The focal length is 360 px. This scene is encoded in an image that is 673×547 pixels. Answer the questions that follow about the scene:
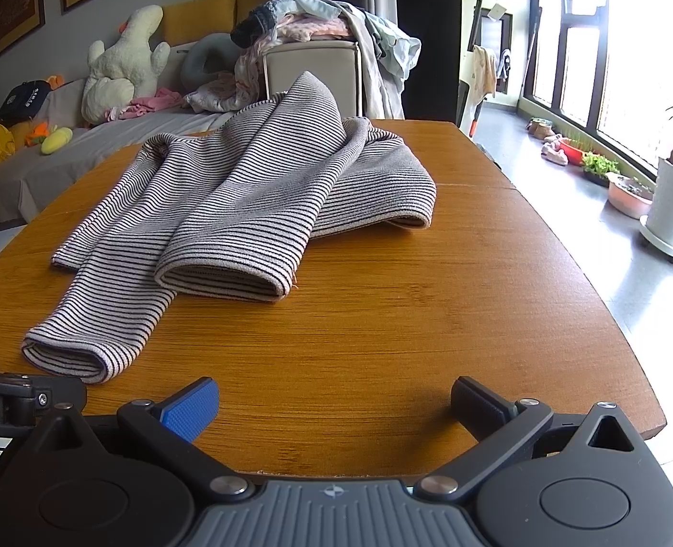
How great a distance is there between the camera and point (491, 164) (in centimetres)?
38.5

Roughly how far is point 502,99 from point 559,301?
4024mm

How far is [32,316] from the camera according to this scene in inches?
7.87

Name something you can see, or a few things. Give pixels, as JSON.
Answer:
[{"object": "sofa", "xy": [18, 172]}]

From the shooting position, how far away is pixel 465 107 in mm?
1532

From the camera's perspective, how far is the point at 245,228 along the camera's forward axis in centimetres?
20.7

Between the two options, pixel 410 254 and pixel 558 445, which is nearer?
pixel 558 445

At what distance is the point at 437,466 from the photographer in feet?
0.414

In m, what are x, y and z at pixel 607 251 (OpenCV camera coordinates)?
(1.163, -0.114, 1.218)

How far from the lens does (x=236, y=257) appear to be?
186 mm

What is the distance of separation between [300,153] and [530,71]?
13.252ft

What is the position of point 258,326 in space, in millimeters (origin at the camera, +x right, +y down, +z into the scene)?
(-43, 29, 192)

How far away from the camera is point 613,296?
1.007 m

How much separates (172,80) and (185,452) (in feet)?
5.340

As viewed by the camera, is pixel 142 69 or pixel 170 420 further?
pixel 142 69

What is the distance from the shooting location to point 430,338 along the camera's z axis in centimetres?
18.2

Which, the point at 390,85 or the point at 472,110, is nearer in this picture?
the point at 390,85

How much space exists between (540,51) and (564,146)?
67.61 inches
